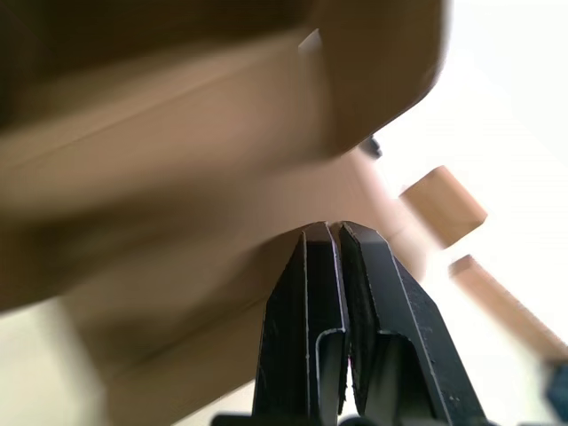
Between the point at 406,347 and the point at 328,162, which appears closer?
the point at 406,347

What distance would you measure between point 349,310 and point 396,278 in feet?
0.04

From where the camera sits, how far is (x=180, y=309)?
0.319 ft

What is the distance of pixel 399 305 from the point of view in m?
0.06

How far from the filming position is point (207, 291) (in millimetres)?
99

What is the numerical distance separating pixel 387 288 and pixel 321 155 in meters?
0.06

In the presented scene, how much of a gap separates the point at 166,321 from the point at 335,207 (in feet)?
0.20

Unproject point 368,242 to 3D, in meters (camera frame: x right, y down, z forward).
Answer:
(0.019, 0.007, 0.078)

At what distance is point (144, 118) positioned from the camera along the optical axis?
10.7 centimetres

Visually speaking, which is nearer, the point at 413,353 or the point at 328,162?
the point at 413,353

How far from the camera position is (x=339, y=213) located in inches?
4.39

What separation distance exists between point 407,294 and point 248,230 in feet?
0.17

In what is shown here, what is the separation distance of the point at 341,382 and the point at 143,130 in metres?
0.09

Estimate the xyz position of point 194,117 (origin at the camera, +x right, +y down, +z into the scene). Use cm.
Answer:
(-2.8, -3.0, 10.9)

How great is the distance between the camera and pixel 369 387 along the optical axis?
6.5 cm

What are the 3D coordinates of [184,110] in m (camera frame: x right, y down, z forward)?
(-0.031, -0.032, 0.109)

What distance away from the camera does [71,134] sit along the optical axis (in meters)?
0.10

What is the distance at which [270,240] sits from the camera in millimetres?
105

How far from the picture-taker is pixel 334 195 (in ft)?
0.37
